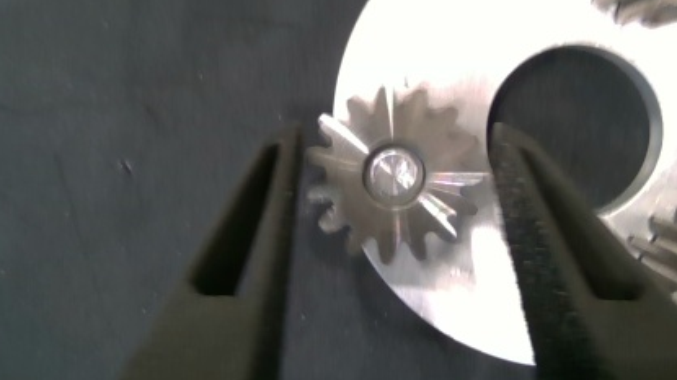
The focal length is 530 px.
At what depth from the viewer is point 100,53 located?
0.512 ft

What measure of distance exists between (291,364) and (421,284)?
0.049m

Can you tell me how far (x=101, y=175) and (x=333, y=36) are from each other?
8.1cm

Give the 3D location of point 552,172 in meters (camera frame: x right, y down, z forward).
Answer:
(0.043, -0.004, 0.105)

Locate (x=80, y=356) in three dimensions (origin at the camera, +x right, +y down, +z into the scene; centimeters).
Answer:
(-8.0, 5.2, 17.0)

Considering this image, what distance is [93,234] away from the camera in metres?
0.164

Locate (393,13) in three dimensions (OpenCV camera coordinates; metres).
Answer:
(0.015, -0.048, 0.142)

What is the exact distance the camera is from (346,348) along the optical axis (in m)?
0.167

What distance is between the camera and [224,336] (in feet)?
0.241

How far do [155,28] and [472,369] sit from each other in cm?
14.1

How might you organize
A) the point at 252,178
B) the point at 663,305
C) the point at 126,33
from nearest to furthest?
the point at 663,305 < the point at 252,178 < the point at 126,33

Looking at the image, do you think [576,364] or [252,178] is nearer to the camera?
[576,364]

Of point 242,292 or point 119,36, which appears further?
point 119,36

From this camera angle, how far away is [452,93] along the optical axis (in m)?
0.145

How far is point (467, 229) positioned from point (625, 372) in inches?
3.36

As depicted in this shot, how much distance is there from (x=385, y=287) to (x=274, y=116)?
62 millimetres

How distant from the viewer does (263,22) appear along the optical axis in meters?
0.153

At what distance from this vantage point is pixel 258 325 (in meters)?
0.075

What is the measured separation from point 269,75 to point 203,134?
0.088 ft

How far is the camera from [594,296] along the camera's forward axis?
0.259 ft

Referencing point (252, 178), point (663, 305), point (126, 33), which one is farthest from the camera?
point (126, 33)

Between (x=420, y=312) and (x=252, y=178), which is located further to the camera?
(x=420, y=312)

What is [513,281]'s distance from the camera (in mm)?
155
